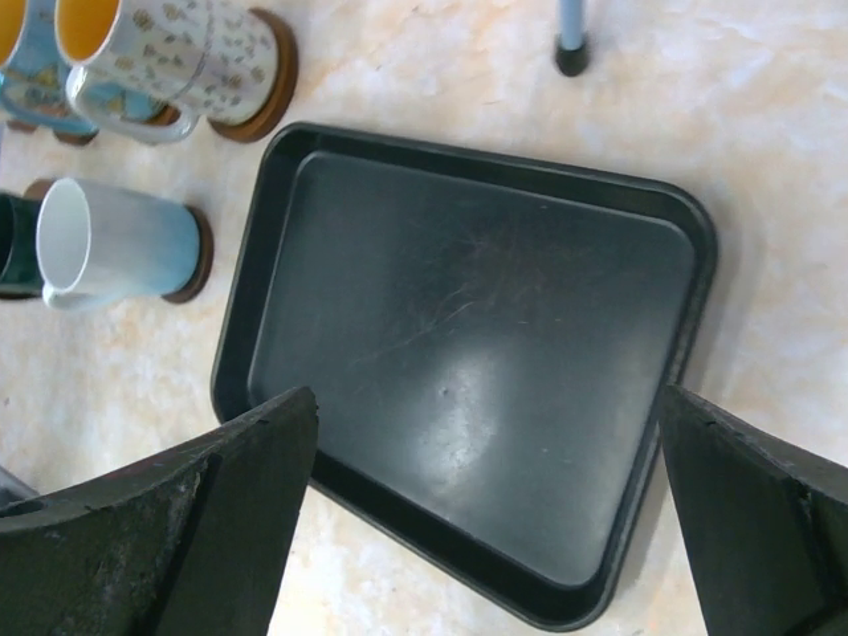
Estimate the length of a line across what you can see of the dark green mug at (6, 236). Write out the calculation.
Physical size: about 9.4 cm
Edges: (5, 192), (8, 298)
Size in pixels = sqrt((8 - 5)^2 + (298 - 192)^2) = 106 px
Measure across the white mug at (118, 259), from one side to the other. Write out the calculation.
Physical size: about 8.8 cm
Edges: (118, 188), (118, 298)
Size in pixels = 298 - 188 = 110 px
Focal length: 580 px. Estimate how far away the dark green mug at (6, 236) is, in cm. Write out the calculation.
Distance from the camera = focal length * physical size / size in pixels = 580 * 9.4 / 106 = 51.4 cm
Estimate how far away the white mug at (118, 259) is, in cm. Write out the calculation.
Distance from the camera = focal length * physical size / size in pixels = 580 * 8.8 / 110 = 46.4 cm
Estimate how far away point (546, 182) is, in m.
0.325
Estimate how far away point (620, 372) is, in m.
0.311
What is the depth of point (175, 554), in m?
0.083
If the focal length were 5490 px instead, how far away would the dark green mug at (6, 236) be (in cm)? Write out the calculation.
Distance from the camera = focal length * physical size / size in pixels = 5490 * 9.4 / 106 = 486.8 cm
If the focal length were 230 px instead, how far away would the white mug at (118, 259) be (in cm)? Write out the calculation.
Distance from the camera = focal length * physical size / size in pixels = 230 * 8.8 / 110 = 18.4 cm
